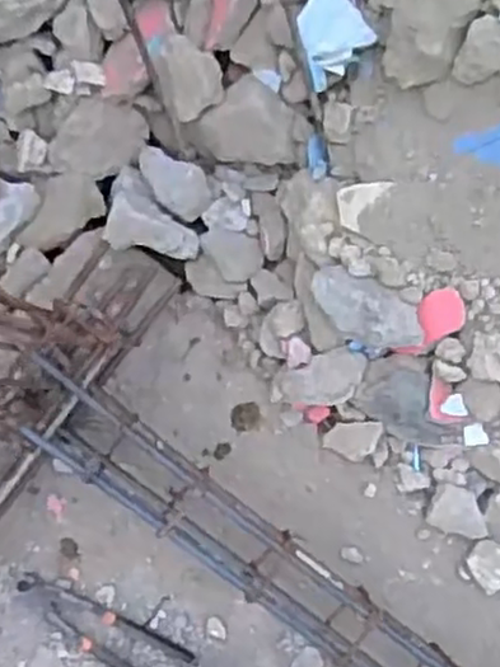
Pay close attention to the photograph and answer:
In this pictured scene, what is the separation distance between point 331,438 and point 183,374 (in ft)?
0.614

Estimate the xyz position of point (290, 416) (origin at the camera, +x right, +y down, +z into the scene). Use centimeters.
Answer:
(4.9, 9.8, 98.3)

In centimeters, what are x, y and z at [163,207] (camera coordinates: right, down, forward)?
(-9.7, -14.4, 100.1)

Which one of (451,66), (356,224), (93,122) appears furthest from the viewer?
(93,122)

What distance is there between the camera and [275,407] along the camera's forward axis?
0.982 metres

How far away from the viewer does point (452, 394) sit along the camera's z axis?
0.938m

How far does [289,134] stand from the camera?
0.943 metres

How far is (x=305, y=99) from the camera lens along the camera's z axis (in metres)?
0.919

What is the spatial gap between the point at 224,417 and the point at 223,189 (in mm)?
275

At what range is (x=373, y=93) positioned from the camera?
34.17 inches

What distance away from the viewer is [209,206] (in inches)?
40.47

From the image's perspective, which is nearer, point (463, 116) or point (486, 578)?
point (463, 116)

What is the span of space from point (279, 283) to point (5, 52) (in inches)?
16.11

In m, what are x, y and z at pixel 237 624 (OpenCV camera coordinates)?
(-0.014, 0.339, 0.970)

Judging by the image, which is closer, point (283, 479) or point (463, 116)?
point (463, 116)

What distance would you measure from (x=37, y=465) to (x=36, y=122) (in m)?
0.410

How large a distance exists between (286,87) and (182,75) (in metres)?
0.115

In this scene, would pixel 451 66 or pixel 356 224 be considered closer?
pixel 451 66

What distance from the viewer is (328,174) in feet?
3.070

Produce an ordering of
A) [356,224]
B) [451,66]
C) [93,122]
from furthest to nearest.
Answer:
[93,122]
[356,224]
[451,66]

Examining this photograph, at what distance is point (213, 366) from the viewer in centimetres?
99.2

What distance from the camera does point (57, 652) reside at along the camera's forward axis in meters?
0.963

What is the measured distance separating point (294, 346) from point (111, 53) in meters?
0.385
